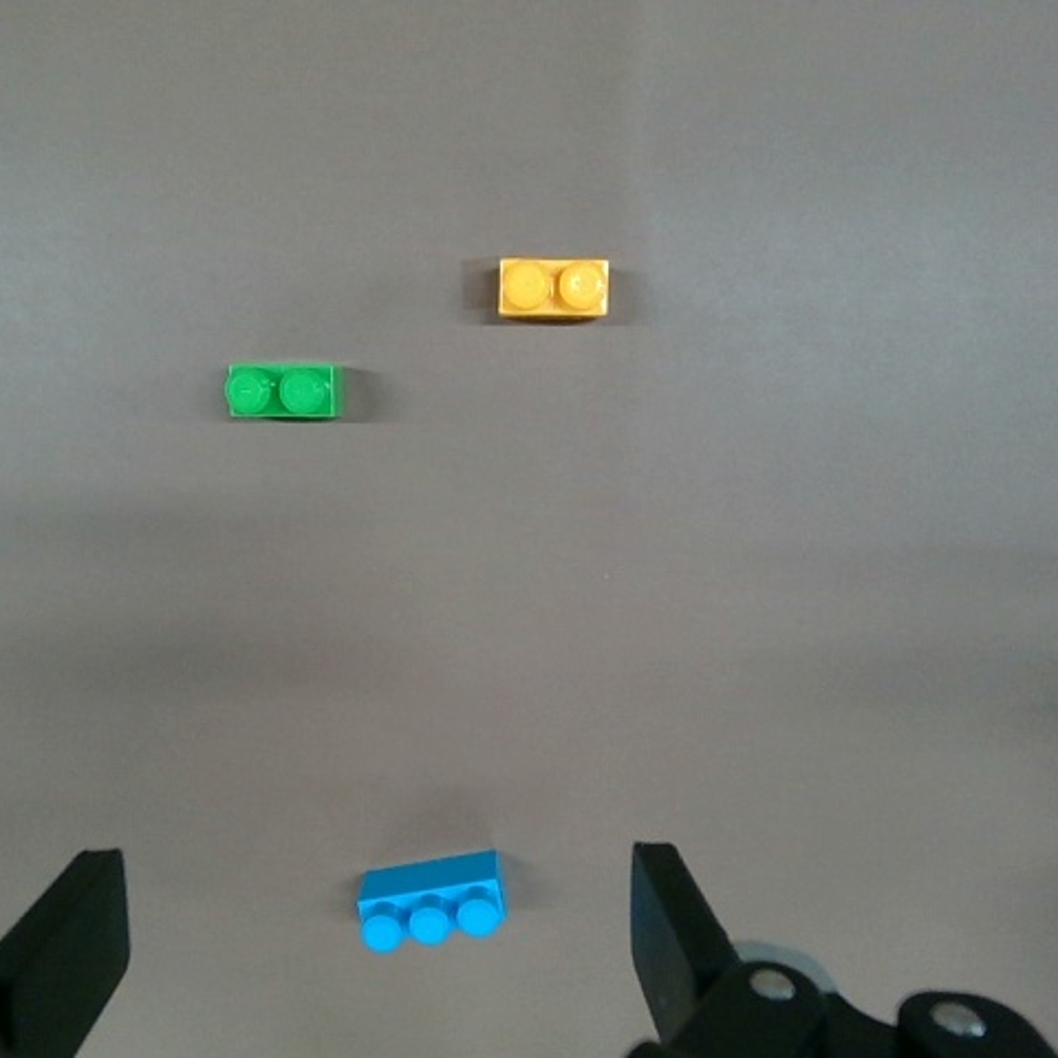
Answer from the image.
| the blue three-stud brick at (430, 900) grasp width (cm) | 5.4 |
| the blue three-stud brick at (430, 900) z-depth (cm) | 55.2 |
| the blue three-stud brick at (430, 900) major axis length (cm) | 9.8 |
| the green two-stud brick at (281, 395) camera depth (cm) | 49.2 |
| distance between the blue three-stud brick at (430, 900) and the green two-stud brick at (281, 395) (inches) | 13.1 |
